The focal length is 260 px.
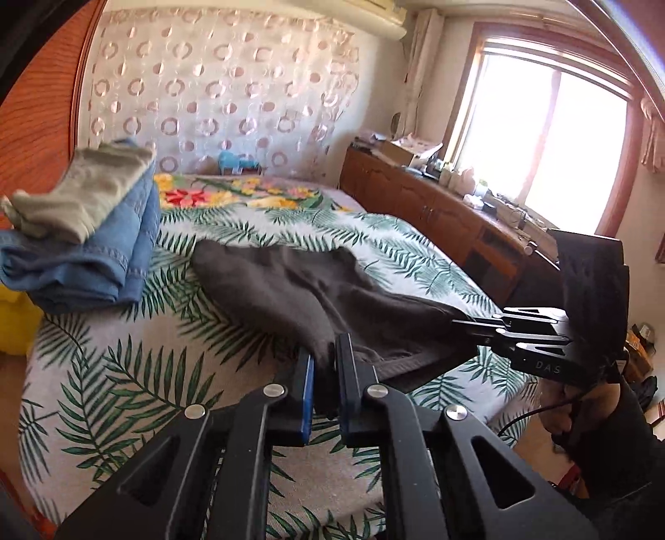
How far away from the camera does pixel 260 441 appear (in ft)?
0.179

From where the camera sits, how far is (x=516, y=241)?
1.066 meters

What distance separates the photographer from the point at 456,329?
0.531 feet

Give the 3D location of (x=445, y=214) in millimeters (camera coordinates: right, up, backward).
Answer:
(733, 402, -1437)

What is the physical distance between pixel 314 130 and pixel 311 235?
6.172 ft

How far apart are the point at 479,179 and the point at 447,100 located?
0.778 meters

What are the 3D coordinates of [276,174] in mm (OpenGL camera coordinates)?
(-420, 886, -2014)

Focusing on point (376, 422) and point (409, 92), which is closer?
point (376, 422)

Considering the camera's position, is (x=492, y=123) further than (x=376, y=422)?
Yes

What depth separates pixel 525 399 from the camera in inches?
9.83

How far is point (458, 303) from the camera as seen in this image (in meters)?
0.381

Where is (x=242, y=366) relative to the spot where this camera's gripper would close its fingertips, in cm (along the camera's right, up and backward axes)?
(-7.3, -4.0, -7.6)

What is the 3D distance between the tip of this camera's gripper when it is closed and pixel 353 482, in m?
0.118

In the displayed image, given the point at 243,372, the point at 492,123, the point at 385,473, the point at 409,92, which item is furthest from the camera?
the point at 409,92

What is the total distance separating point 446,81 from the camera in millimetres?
1505

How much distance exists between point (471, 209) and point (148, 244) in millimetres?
1517

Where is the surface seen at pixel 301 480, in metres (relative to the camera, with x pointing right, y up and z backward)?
(-0.017, -0.142, -0.141)

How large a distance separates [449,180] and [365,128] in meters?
0.954

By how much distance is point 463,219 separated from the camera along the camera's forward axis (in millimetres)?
1333

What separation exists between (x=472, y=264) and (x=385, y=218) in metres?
1.025

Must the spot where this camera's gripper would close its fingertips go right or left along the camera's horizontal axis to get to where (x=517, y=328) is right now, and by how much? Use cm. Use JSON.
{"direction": "right", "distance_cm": 17.9}

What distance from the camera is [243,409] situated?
66 millimetres

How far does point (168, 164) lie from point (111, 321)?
6.366 ft

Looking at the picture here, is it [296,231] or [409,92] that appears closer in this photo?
[296,231]

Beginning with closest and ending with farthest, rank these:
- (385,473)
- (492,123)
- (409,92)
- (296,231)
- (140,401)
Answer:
(385,473)
(140,401)
(296,231)
(492,123)
(409,92)

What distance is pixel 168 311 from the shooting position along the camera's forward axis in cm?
22.4

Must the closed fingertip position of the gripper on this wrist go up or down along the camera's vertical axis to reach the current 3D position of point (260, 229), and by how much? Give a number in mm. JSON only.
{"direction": "up", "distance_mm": 114}
